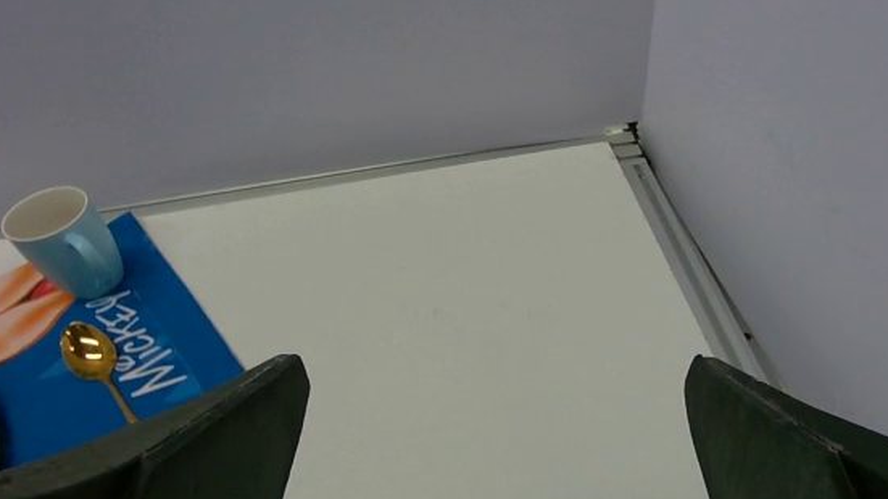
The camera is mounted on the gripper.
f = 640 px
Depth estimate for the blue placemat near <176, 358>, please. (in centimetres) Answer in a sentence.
The z-distance from the camera to the blue placemat near <176, 358> is 61 cm.
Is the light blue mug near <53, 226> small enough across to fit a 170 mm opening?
yes
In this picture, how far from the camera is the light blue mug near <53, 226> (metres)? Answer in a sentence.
The light blue mug near <53, 226> lies at roughly 0.64 m from the camera.
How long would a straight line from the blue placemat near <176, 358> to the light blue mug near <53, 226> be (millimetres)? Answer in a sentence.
A straight line from the blue placemat near <176, 358> to the light blue mug near <53, 226> would be 196 mm long.
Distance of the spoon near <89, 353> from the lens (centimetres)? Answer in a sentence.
The camera is separated from the spoon near <89, 353> by 61 cm.
